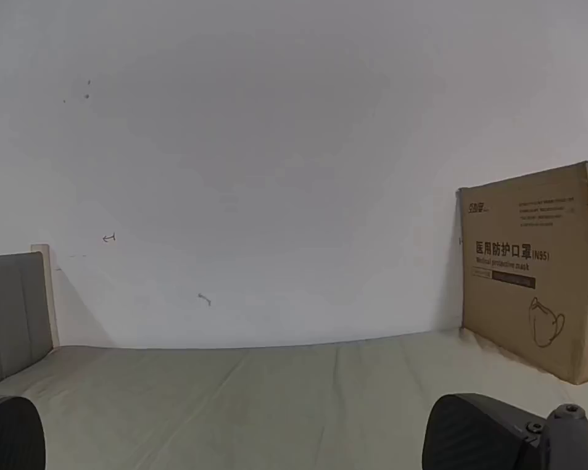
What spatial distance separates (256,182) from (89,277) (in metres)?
0.698

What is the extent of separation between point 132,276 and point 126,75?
2.463 ft

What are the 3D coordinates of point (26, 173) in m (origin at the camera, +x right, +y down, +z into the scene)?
(-1.041, -0.246, 1.081)

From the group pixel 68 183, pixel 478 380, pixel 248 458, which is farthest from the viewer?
pixel 68 183

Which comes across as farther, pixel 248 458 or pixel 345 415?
pixel 345 415

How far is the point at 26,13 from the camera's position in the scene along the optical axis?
1.060 meters

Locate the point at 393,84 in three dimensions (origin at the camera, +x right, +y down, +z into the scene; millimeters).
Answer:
(379, -545, 1187)

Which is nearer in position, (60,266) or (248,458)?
(248,458)

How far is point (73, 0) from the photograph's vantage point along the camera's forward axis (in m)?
1.081

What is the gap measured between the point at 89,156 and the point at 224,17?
73.5cm

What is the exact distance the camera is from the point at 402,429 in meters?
0.585

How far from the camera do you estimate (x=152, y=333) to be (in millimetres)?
1131

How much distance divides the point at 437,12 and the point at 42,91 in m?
1.661

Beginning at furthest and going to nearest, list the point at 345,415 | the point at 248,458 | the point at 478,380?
the point at 478,380, the point at 345,415, the point at 248,458

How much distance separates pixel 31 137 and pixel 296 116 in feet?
3.429

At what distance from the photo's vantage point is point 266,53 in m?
1.150

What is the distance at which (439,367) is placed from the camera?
0.862 m

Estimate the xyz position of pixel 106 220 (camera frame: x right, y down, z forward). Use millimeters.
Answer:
(-660, -50, 1114)

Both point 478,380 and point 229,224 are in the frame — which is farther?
point 229,224

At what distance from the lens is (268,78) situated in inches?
45.33

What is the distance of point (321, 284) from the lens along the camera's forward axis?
1.175m

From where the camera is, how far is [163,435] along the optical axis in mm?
569

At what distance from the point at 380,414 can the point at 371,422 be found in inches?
1.40
